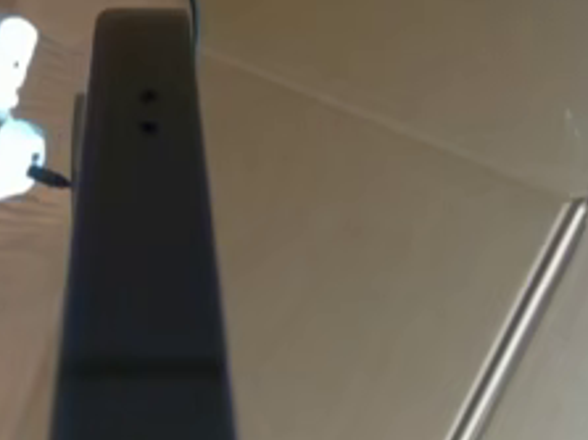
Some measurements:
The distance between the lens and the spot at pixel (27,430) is 0.932 m.
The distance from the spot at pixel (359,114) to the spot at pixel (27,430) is 0.503 m.
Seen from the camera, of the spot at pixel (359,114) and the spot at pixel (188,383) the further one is the spot at pixel (359,114).
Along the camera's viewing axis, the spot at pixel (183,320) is 0.081 m out.
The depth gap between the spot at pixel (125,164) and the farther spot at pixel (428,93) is 0.794 m.
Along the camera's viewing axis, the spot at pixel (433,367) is 0.896 m out.
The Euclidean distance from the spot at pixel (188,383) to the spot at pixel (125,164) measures 0.033 m.
